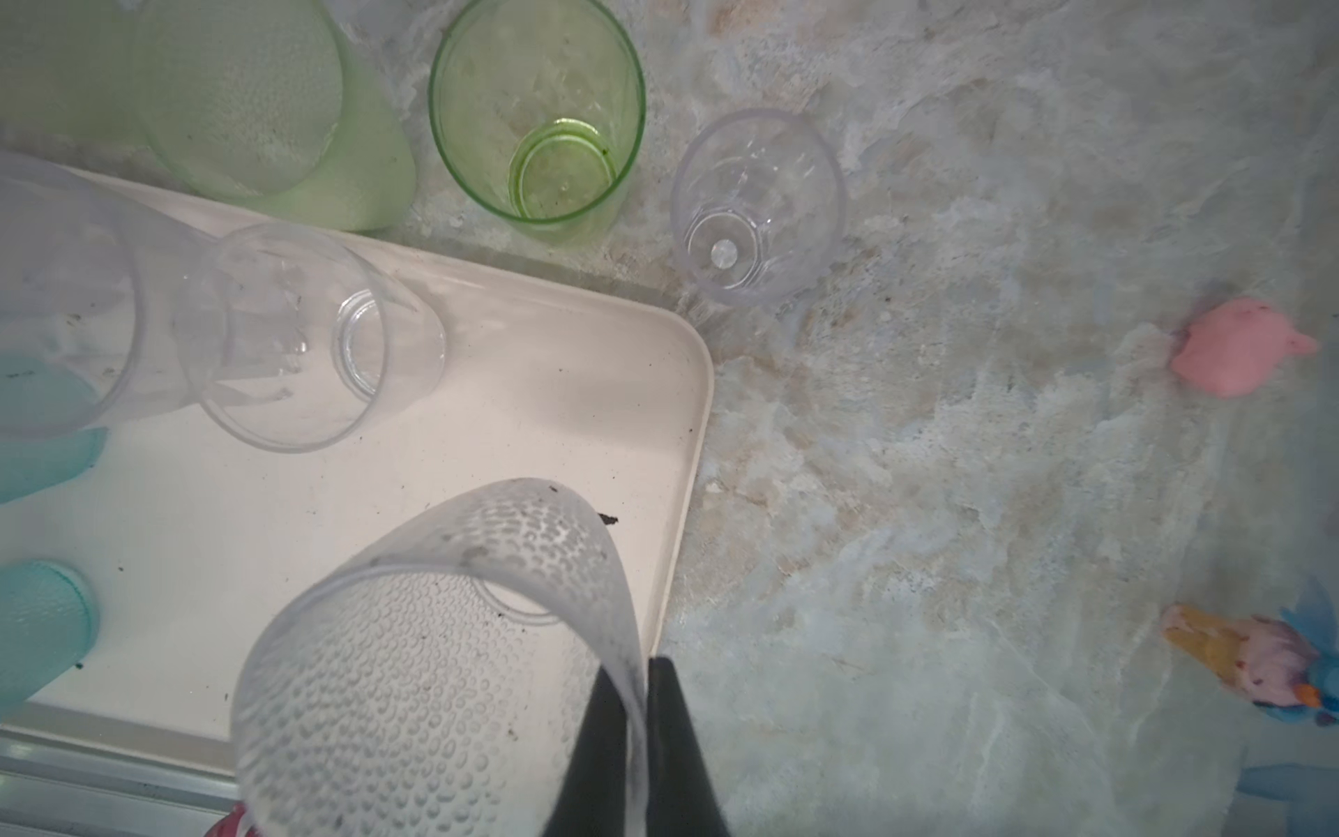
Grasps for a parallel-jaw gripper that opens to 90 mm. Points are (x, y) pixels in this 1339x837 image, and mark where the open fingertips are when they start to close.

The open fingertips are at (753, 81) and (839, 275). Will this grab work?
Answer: Yes

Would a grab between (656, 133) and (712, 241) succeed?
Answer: No

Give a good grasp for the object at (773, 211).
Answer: [[718, 109], [786, 294]]

